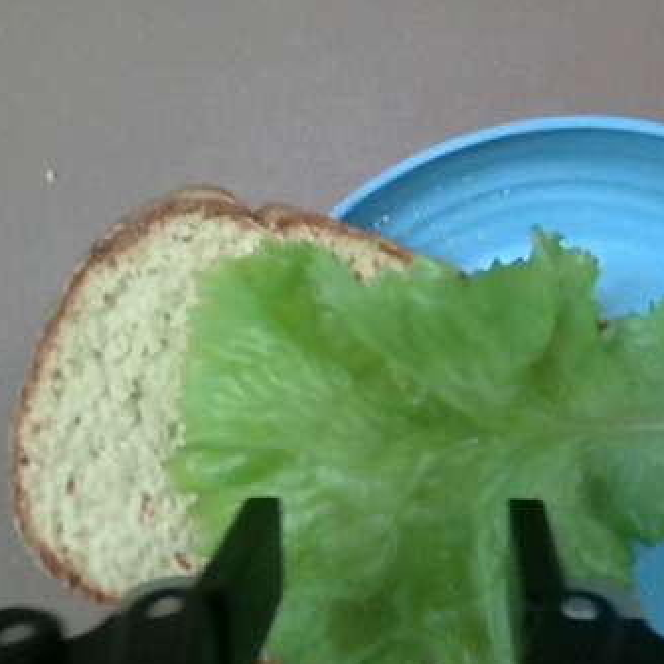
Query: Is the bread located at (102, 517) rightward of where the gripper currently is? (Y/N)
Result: N
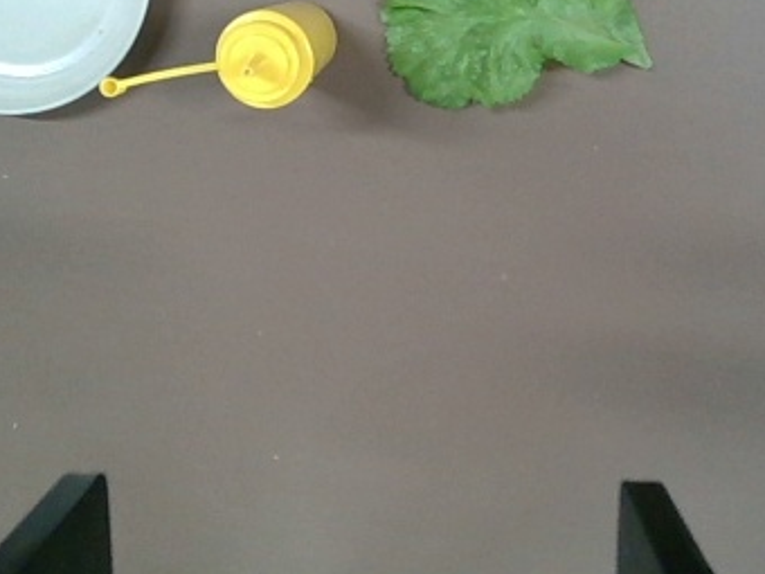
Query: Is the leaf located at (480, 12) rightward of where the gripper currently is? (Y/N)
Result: Y
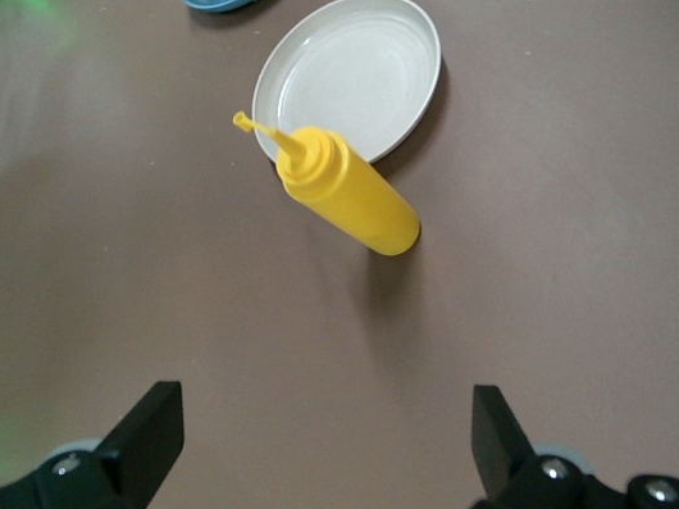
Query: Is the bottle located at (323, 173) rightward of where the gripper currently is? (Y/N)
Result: N
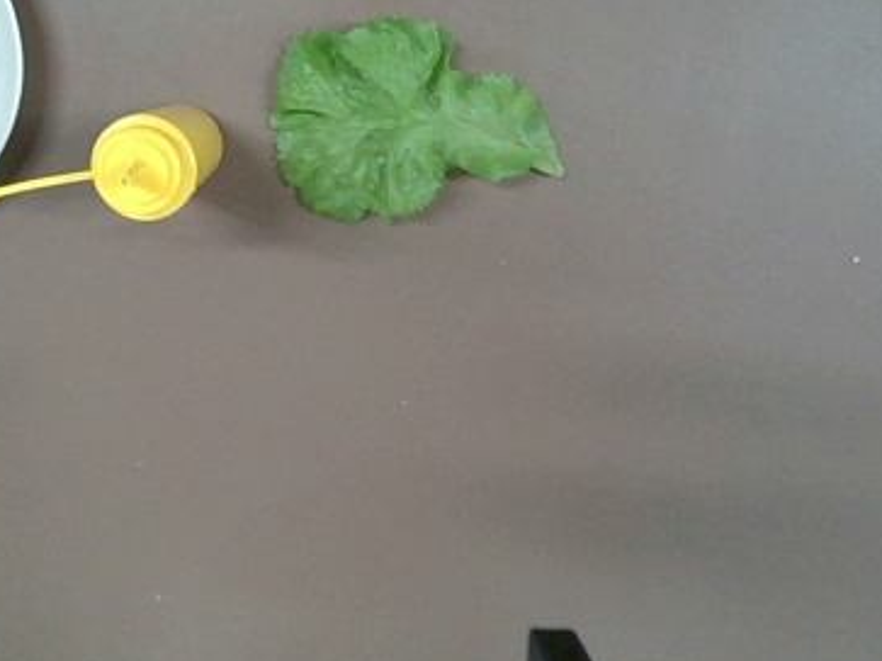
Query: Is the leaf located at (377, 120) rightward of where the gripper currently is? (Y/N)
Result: Y
